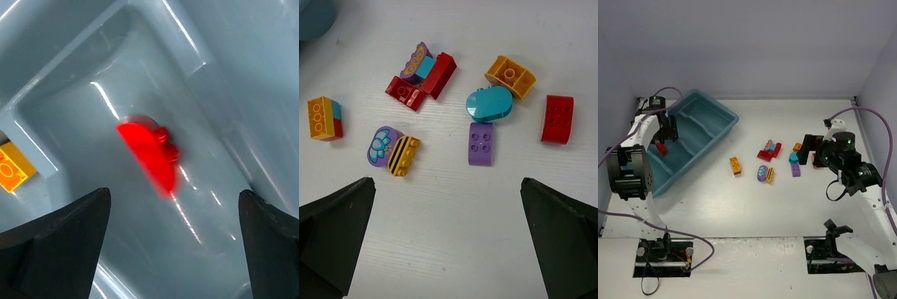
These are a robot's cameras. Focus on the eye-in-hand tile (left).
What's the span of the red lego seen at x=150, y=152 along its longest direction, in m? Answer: Probably 0.058 metres.
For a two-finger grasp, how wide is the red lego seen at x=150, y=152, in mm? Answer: Maybe 28 millimetres.
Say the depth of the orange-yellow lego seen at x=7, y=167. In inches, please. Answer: That's 8.3 inches.
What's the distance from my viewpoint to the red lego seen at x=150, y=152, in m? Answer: About 0.186 metres.
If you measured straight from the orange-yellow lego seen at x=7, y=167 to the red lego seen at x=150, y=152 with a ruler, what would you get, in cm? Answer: Looks like 12.3 centimetres.
